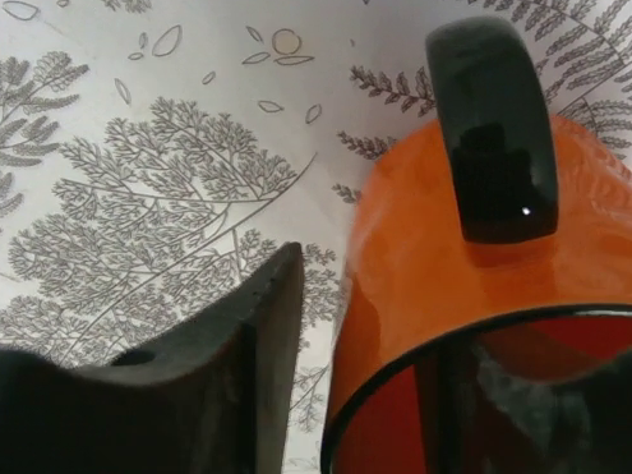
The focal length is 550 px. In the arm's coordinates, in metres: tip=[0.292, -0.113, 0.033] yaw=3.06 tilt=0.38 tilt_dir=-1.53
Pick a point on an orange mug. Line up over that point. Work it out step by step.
Orange mug: at (525, 266)
Where the gripper would land: (353, 254)
Gap right in the image ≈ 0.030 m
Gap up in the image ≈ 0.036 m (measured in the arm's xy plane; from this camera angle, the point appears below the landing spot)
Image right, in the arm's axes = (cos(yaw), sin(yaw)) = (cos(3.06), sin(3.06)) = (-0.997, 0.082)
Image up, in the arm's axes = (-sin(yaw), cos(yaw)) = (-0.082, -0.997)
Move = gap right × image right + gap up × image up = 0.030 × (-0.997, 0.082) + 0.036 × (-0.082, -0.997) = (-0.033, -0.033) m
Target = tip + move = (0.292, -0.113) + (-0.033, -0.033) = (0.259, -0.146) m
Distance to move = √((-0.033)² + (-0.033)²) = 0.047 m
Already lined up (within 0.02 m)? 0.047 ≥ 0.02, so no
